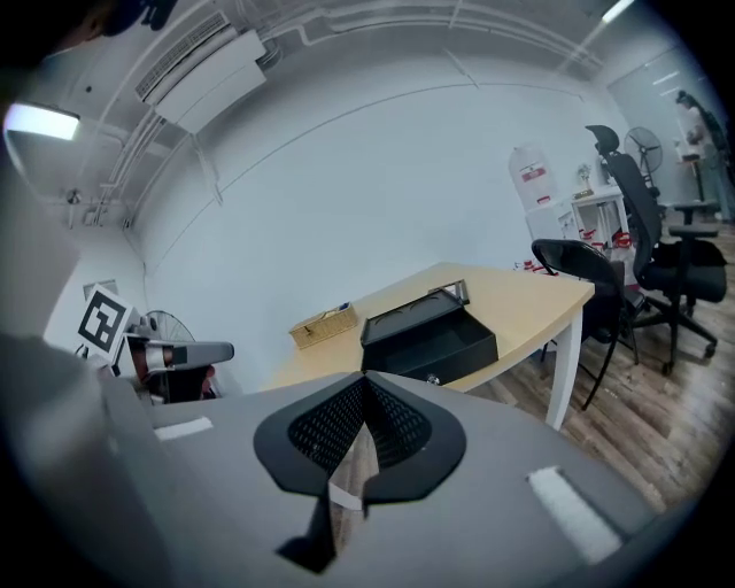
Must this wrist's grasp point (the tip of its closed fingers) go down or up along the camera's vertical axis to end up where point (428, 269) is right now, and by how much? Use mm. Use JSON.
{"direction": "up", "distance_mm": 187}

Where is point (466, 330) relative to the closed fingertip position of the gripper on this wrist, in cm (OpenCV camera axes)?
(21.0, 3.3, 22.2)

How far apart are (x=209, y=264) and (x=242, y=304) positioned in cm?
51.0

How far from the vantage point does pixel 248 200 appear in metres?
1.125

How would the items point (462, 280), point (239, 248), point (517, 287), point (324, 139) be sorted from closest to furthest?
point (517, 287) < point (462, 280) < point (324, 139) < point (239, 248)

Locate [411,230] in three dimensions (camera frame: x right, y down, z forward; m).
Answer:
(0.293, -0.408, 1.150)

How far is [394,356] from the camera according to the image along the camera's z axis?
37.2cm

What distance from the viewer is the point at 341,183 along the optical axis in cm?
110.0

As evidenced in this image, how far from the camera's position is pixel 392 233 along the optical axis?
45.52 inches

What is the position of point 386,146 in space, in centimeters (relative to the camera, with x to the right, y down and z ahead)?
(12.3, -103.8, 104.8)

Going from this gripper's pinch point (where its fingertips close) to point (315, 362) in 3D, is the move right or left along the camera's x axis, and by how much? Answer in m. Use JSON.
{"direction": "left", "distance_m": 0.180}

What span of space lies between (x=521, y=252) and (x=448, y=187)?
0.811 m

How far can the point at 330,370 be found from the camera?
466mm

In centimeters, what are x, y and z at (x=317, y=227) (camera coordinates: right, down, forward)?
(-36.5, -42.9, 115.3)

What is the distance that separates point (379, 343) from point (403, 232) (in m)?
0.959

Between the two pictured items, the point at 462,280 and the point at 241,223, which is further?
the point at 241,223

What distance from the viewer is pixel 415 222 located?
114.0 centimetres

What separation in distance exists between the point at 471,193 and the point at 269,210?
4.992 feet

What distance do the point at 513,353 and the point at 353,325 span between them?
1.936ft

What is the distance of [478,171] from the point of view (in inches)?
41.57

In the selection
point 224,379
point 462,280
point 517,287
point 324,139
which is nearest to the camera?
point 517,287

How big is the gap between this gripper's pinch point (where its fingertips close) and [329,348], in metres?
0.565

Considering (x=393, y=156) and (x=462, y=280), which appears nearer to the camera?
(x=462, y=280)

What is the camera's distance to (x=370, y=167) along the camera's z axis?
1.078 m

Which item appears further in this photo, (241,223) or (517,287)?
(241,223)

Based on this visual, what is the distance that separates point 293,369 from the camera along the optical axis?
571 mm

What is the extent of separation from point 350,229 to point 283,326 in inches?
35.91
